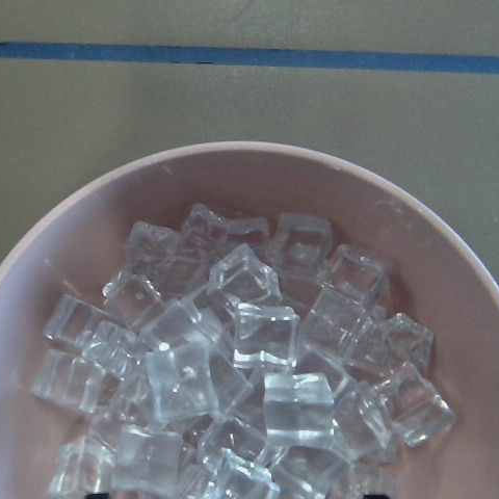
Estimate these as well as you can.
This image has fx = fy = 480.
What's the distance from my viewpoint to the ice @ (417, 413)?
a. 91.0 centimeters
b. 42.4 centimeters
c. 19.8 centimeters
c.

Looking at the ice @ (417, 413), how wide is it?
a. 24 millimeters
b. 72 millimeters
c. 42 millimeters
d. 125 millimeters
a.

